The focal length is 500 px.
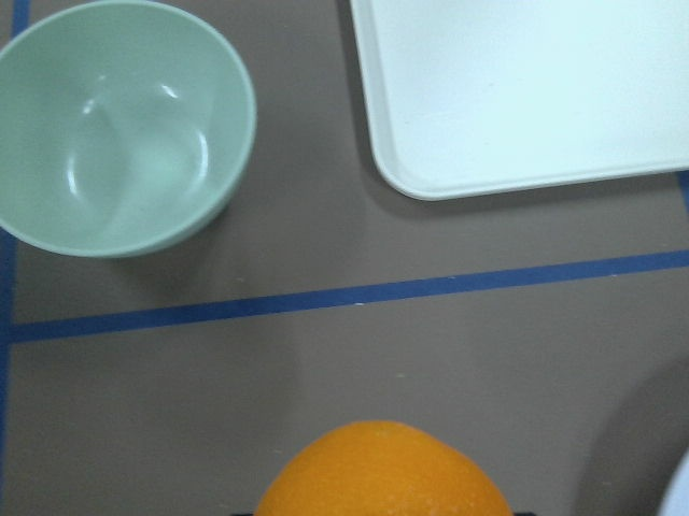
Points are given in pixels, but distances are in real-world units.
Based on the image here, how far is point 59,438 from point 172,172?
5.83 inches

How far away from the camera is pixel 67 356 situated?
259 mm

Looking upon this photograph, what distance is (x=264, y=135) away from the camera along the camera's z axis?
0.966ft

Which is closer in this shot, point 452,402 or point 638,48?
point 452,402

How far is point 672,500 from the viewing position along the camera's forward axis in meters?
0.241

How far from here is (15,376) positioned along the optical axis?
256 millimetres

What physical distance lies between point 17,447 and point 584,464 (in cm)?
29.0

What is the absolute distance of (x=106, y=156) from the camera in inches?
10.68

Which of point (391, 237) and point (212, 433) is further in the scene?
point (391, 237)

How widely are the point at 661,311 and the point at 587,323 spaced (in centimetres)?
4.5

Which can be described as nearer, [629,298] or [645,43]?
[629,298]

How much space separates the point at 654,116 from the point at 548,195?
89 mm

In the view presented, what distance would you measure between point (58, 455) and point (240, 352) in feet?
0.333

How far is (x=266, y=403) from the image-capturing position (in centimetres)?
25.9

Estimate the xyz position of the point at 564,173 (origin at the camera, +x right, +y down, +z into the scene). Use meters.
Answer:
(0.129, -0.051, 0.293)

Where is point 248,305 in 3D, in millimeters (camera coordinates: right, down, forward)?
(-52, 25, 270)

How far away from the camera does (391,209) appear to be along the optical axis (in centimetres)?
28.8

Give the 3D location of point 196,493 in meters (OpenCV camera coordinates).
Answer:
(-0.073, 0.116, 0.247)

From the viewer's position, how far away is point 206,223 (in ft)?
0.740

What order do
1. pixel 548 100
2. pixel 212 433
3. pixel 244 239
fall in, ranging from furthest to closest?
pixel 548 100
pixel 244 239
pixel 212 433

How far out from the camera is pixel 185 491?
0.810ft

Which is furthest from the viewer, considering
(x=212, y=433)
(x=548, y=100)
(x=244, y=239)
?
(x=548, y=100)

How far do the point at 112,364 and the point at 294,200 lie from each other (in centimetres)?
13.0
